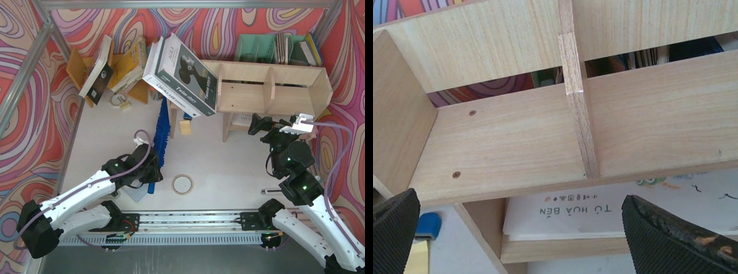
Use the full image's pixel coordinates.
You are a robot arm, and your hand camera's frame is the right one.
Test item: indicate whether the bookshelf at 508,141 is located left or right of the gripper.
left
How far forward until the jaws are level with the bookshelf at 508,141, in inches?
5.6
